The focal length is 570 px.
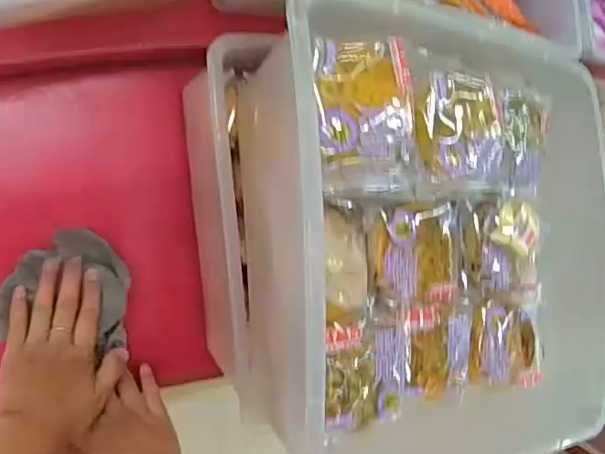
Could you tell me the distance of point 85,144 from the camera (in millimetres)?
458

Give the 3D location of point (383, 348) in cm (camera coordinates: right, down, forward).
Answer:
(5.6, 7.9, 37.3)

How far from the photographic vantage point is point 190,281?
508 mm

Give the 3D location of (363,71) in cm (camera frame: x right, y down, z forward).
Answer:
(4.1, -9.6, 33.9)

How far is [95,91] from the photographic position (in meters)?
0.45

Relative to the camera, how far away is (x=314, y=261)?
29.0 centimetres

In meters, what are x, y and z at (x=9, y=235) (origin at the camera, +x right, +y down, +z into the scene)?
(-0.246, 0.000, 0.436)

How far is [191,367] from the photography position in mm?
518

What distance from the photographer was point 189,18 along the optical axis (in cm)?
40.8

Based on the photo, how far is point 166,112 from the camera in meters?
0.48

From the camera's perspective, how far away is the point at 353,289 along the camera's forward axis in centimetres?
38.5

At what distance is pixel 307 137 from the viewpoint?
291 millimetres
